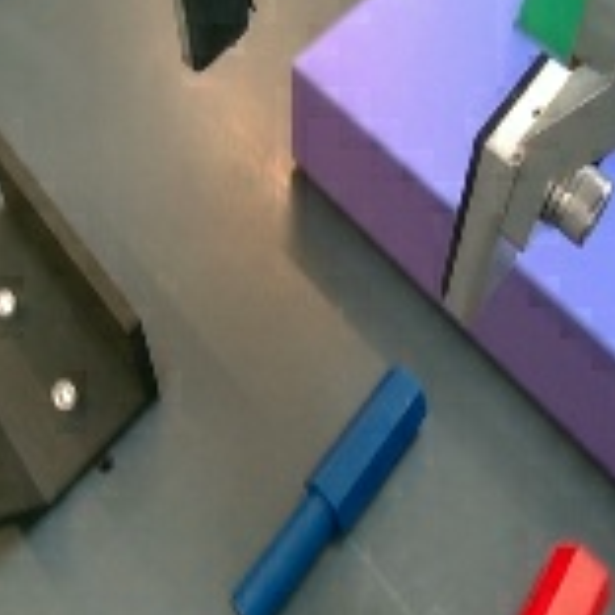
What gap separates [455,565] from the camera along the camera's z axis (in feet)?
0.818

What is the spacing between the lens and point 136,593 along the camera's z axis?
24.1 centimetres

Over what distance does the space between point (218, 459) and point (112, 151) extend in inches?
6.05

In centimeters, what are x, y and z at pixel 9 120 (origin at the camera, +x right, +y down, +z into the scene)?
(-17.2, -8.1, 34.8)

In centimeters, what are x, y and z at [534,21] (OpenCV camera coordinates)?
(11.4, -10.8, 30.5)

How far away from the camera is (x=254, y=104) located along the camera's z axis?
0.359 meters

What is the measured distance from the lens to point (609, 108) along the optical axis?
0.292 feet

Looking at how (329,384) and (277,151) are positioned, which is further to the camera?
(277,151)

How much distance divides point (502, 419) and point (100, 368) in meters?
0.180

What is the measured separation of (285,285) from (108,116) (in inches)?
5.40

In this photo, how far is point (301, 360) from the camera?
28.7cm

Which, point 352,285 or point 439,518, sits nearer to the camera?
point 439,518

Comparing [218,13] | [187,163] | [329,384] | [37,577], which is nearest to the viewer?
[218,13]

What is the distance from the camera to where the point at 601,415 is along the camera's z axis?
251 millimetres

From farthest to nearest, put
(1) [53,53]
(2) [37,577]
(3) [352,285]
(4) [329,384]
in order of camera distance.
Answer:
(1) [53,53] → (3) [352,285] → (4) [329,384] → (2) [37,577]

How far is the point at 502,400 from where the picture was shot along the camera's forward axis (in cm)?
28.2

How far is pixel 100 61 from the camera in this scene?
0.371 m

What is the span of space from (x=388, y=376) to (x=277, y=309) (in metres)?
0.064

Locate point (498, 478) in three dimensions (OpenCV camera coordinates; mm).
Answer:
(82, 55, 266)

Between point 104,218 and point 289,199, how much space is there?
9.8cm

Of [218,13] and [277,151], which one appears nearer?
[218,13]

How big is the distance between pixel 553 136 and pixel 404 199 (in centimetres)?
18.6

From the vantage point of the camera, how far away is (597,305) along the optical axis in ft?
0.786
